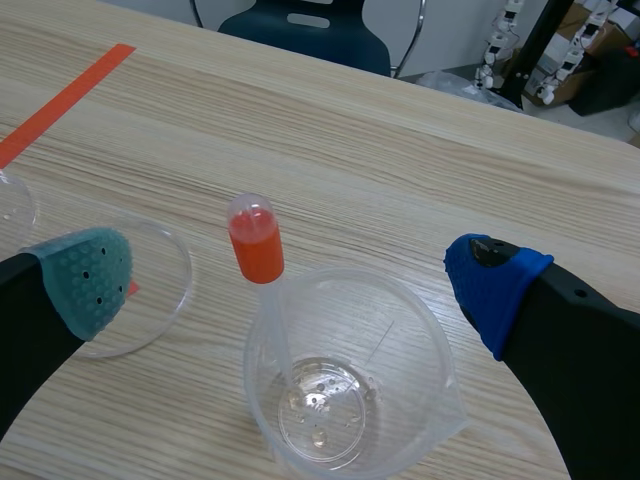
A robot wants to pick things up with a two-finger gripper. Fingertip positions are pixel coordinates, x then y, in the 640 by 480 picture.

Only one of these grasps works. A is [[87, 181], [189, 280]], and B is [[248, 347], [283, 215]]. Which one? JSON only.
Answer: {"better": "B", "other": "finger_hits_object"}

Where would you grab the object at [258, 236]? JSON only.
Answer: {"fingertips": [[196, 275], [315, 269]]}

